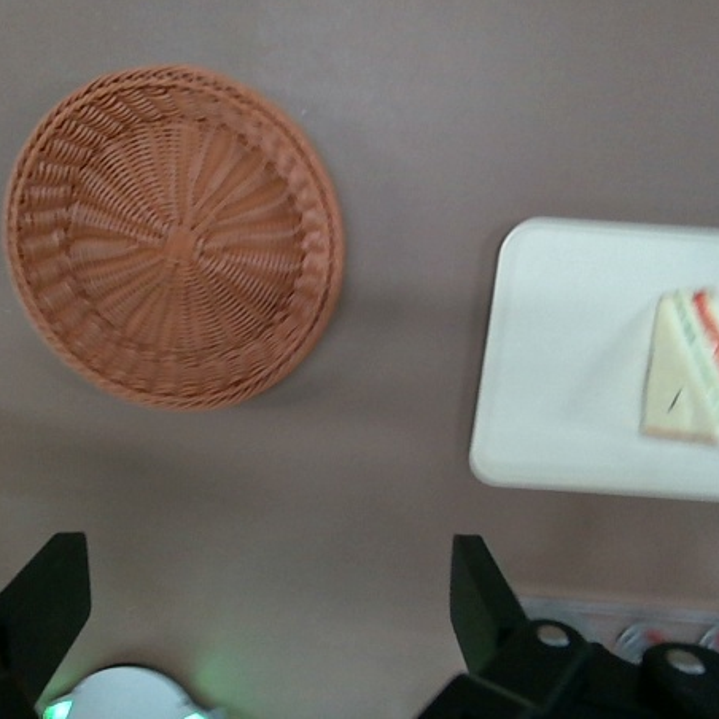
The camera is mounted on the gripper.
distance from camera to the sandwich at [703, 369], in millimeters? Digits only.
533
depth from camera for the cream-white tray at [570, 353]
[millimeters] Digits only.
594
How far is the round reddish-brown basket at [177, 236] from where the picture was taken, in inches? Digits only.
22.1
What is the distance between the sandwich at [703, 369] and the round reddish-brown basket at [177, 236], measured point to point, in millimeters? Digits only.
480
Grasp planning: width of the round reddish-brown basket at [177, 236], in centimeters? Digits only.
29.1
